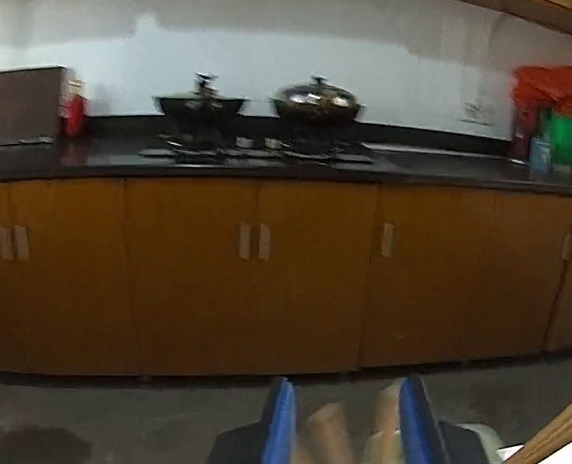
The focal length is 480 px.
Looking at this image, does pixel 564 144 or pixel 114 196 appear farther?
pixel 564 144

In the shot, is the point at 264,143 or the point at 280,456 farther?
the point at 264,143

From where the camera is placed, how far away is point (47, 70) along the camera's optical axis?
165.0 cm

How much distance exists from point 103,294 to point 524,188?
55.71 inches

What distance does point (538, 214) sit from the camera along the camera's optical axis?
1.52 meters

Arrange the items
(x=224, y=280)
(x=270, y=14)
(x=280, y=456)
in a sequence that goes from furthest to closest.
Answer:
1. (x=270, y=14)
2. (x=224, y=280)
3. (x=280, y=456)

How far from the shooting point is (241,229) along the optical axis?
139.9 centimetres

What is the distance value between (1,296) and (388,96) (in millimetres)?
1634

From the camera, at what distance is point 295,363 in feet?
5.13

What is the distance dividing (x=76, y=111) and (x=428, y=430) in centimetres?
186.4

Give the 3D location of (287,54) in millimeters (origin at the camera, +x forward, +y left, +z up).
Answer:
(1810, 9, 701)

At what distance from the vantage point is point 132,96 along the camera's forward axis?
1.77 meters

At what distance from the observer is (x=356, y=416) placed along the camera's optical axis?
143.9 centimetres

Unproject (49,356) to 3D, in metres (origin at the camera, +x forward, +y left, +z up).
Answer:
(1.427, 0.802, -0.394)

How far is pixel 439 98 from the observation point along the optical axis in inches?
75.97

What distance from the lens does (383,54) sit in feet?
6.08

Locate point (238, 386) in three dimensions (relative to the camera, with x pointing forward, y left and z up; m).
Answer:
(1.584, 0.173, -0.526)

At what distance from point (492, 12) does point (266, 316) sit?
1.62 metres

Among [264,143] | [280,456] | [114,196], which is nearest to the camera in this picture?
[280,456]

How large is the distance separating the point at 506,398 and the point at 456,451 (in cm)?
173.4

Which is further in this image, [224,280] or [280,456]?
[224,280]

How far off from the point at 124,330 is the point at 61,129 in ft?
2.77

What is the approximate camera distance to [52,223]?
1.31 metres
